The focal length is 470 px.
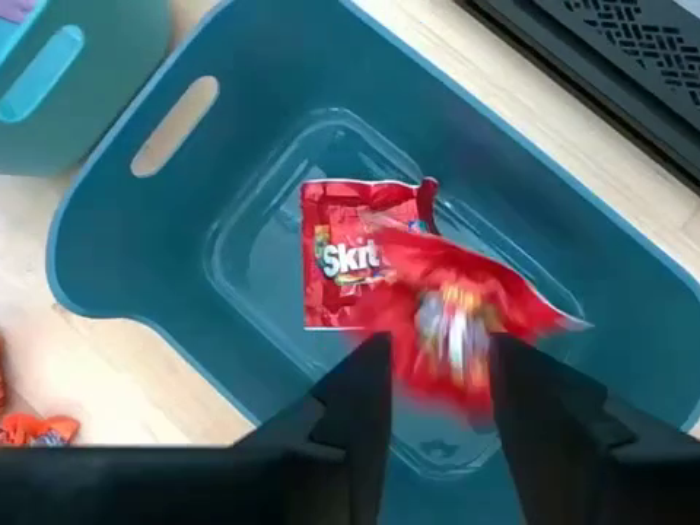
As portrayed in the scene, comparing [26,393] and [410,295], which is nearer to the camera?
[410,295]

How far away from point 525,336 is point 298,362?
0.109 metres

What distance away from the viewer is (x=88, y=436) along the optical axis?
26.0 centimetres

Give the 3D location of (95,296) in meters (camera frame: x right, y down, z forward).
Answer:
(-0.093, 0.013, 0.184)

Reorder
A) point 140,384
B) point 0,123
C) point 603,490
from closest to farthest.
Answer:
1. point 603,490
2. point 0,123
3. point 140,384

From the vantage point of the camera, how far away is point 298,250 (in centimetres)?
23.5

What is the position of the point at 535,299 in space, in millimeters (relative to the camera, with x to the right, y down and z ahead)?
(79, 16, 194)

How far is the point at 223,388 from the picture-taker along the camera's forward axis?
0.623ft

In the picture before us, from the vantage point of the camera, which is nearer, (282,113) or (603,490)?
(603,490)

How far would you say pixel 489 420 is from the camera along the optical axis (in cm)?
21.4

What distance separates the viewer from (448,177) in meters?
0.211

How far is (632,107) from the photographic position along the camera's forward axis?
19.3 centimetres

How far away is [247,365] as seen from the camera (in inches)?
8.33

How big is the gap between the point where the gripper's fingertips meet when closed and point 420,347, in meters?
0.094

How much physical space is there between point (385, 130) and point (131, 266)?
124 millimetres

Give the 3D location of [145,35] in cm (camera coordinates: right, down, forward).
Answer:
(-9.4, -10.5, 22.8)

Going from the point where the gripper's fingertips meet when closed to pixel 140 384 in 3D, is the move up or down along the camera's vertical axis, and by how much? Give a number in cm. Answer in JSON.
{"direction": "down", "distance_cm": 4.4}

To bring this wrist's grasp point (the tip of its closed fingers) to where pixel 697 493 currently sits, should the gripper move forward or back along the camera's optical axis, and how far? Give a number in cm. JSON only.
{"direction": "back", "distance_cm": 6.8}

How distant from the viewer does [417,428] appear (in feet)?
0.726

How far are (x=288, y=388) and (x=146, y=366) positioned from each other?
0.086 metres

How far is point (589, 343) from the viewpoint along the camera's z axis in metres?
0.198

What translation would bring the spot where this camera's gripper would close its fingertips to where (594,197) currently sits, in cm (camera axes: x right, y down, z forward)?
(5.2, -3.9, 2.9)

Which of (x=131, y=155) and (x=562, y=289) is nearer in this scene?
(x=131, y=155)

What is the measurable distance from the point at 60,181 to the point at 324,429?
263 mm

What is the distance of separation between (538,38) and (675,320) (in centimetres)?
13.6

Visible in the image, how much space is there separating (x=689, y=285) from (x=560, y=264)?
0.069 meters

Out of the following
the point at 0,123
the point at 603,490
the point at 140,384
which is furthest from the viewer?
the point at 140,384
